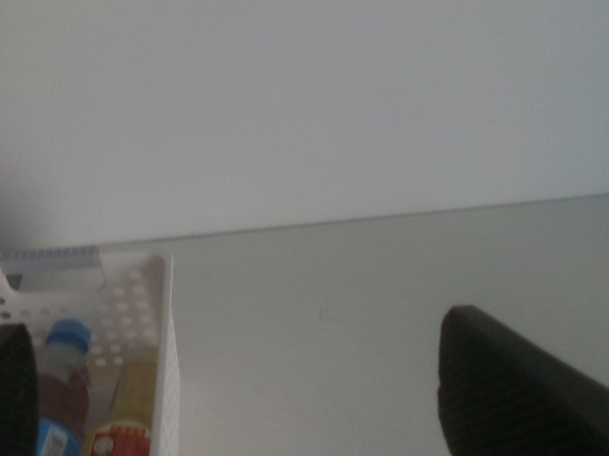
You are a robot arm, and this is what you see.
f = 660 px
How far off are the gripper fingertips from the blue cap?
40.7cm
